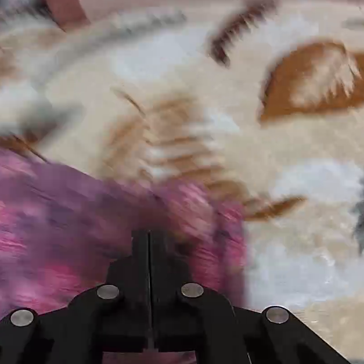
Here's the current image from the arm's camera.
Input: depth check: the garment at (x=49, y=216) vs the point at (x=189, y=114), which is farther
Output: That's the point at (x=189, y=114).
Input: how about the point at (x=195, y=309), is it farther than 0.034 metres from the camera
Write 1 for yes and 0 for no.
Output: 1
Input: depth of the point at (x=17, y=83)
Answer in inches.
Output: 12.5 inches.
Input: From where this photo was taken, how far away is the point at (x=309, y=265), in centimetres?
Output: The point at (x=309, y=265) sits about 15.0 centimetres away.
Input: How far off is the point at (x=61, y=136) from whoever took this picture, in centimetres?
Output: 24.9 centimetres or so.
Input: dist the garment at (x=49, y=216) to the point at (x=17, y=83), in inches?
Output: The distance is about 10.5 inches.
